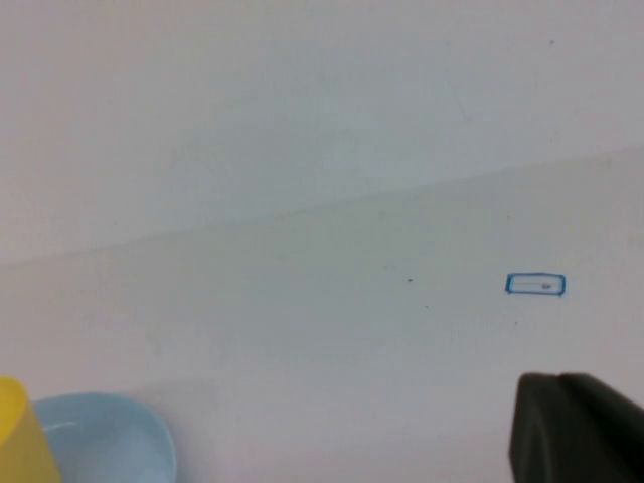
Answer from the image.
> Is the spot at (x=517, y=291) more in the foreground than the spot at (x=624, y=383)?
no
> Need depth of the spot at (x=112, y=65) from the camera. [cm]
That's 48.6 centimetres.
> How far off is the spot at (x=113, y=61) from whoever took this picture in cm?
That's 48.4 centimetres.
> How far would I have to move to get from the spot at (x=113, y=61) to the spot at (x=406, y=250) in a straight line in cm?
That's roughly 27.9 centimetres.
